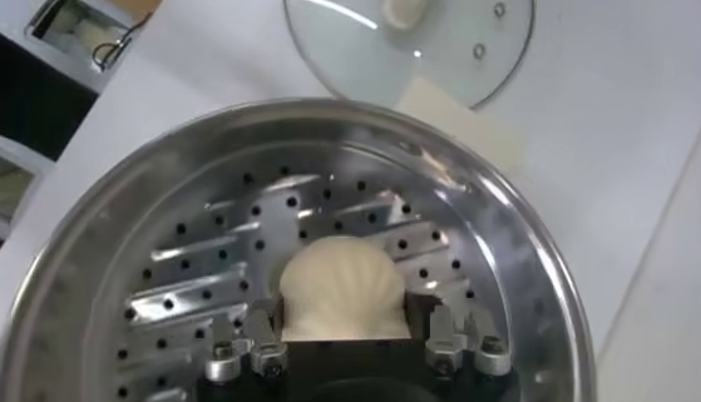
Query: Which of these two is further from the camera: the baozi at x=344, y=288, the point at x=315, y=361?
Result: The baozi at x=344, y=288
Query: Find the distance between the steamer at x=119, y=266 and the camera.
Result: About 24.3 cm
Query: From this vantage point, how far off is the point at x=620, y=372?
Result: About 44.6 cm
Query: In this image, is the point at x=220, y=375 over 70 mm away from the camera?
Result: Yep
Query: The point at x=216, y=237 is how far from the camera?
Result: About 26.2 cm
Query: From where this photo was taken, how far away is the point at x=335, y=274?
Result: About 23.3 cm
